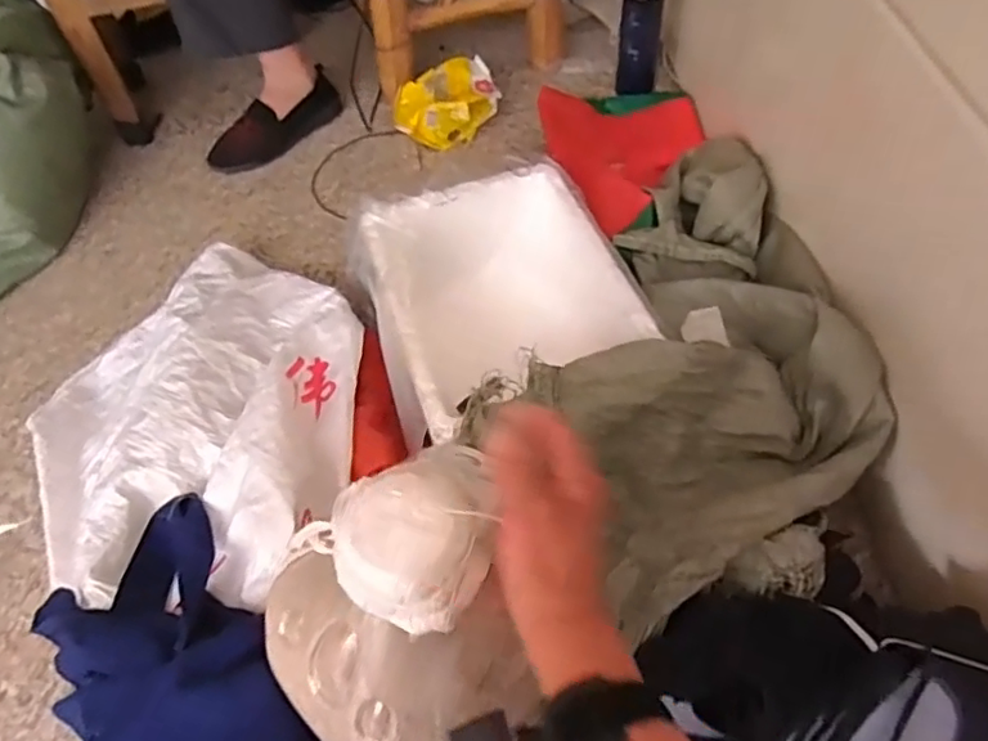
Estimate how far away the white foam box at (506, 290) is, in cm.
83.8
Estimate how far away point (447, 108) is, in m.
1.138
